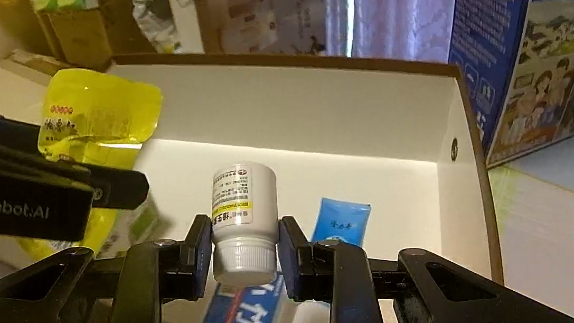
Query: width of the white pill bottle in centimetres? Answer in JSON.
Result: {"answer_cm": 2.3}
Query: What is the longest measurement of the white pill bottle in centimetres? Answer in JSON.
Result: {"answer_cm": 4.4}
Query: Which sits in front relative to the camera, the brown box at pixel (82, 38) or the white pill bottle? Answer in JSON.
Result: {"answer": "white pill bottle"}
